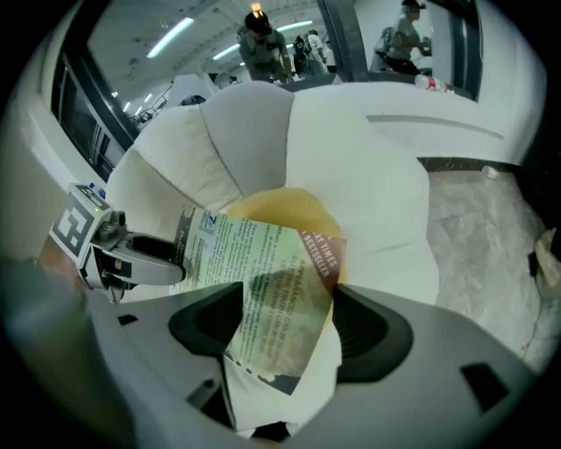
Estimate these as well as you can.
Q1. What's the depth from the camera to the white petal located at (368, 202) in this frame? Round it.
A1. Around 21 centimeters.

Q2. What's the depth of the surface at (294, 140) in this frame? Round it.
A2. Around 28 centimeters.

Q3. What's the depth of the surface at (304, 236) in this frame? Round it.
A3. Around 10 centimeters.

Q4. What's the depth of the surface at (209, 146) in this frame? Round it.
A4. Around 29 centimeters.

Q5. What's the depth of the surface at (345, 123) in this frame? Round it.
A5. Around 23 centimeters.

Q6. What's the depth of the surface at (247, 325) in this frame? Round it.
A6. Around 9 centimeters.

